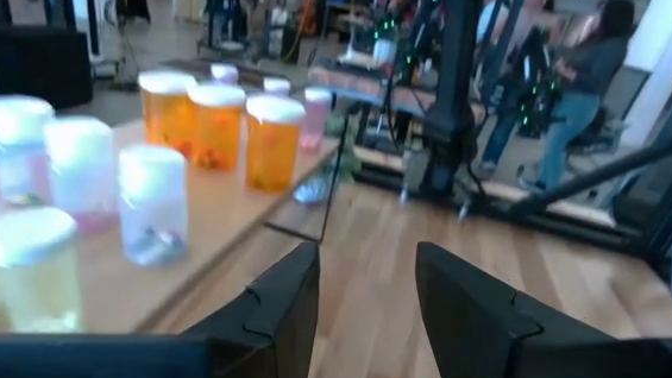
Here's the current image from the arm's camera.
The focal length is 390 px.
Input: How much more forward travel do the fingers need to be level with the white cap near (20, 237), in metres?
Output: roughly 0.021 m
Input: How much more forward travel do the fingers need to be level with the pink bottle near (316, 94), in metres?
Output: roughly 0.326 m
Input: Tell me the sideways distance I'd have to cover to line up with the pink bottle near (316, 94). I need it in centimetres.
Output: left: 3.5 cm
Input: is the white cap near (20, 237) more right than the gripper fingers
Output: no
